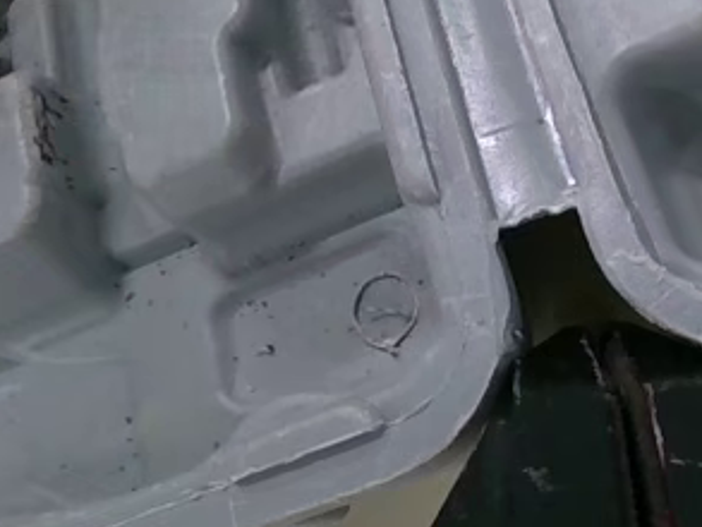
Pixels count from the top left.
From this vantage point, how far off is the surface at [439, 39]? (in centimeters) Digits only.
9.7
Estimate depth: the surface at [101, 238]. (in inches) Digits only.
4.9
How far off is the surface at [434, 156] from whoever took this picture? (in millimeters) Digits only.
92
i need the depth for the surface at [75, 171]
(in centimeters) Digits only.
12.7
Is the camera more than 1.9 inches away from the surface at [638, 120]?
Yep
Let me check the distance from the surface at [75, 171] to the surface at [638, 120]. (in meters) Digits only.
0.072
